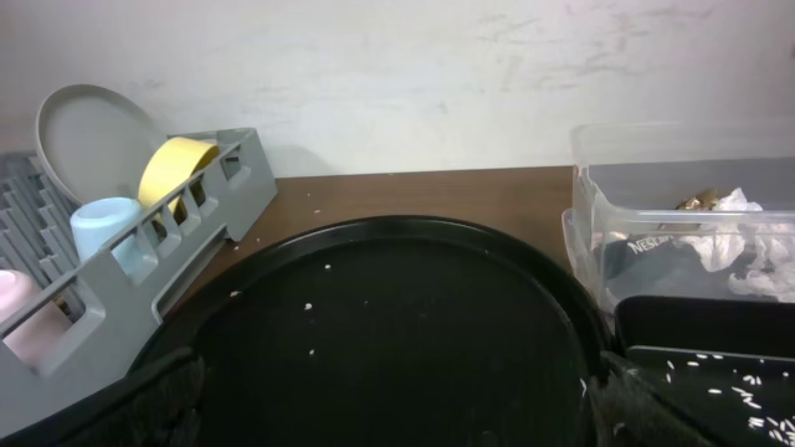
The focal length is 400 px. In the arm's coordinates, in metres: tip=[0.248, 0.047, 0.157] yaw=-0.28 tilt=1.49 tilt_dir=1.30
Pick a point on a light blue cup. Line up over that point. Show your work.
Light blue cup: at (103, 216)
Where the gripper would land: below the picture
Error right in the picture ~ -0.284 m
Error up in the picture ~ 0.262 m
Picture right, in the arm's axes = (cos(yaw), sin(yaw)) = (cos(-0.28), sin(-0.28)) = (0.961, -0.276)
Picture up, in the arm's axes = (-sin(yaw), cos(yaw)) = (0.276, 0.961)
Move = error right * picture right + error up * picture up = -0.284 * (0.961, -0.276) + 0.262 * (0.276, 0.961) = (-0.201, 0.330) m
New position = tip + move = (0.248, 0.047) + (-0.201, 0.330) = (0.047, 0.377) m
Length of the move = sqrt((-0.201)**2 + 0.330**2) = 0.386 m
Already lined up (within 0.02 m)? 0.386 >= 0.02, so no
